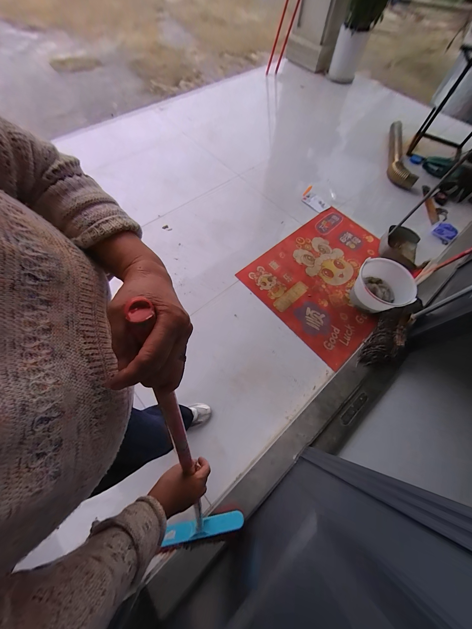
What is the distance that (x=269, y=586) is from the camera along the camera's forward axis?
0.589 m

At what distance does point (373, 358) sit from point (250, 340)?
25.00 inches

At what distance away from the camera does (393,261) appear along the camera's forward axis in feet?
4.037

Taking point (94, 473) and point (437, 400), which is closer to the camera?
point (94, 473)

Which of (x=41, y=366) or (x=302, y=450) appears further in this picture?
(x=302, y=450)

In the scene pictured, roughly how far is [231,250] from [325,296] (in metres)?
0.671

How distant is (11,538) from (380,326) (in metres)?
1.403

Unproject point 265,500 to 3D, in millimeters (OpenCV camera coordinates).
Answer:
(117, 739, 882)

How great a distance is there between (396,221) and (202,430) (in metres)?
2.460

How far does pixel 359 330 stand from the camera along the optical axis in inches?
49.91

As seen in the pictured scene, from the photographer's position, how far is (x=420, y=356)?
1.111 meters

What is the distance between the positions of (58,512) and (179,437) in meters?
0.167

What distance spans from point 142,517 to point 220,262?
4.228 feet

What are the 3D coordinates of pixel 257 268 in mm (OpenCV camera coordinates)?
(142, -301, 1445)

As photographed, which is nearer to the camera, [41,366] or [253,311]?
[41,366]

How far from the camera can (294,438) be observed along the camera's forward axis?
1.000 m

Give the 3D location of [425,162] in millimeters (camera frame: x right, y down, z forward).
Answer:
(1561, -1259, 1836)

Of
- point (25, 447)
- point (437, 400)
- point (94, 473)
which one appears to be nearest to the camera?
point (25, 447)

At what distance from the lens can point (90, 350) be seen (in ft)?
0.650

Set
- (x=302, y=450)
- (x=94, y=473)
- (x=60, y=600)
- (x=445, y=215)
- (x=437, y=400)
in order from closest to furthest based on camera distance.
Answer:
1. (x=94, y=473)
2. (x=60, y=600)
3. (x=302, y=450)
4. (x=437, y=400)
5. (x=445, y=215)

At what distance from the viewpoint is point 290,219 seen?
5.495 feet

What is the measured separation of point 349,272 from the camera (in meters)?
1.447

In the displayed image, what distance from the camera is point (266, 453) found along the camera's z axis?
3.210 feet
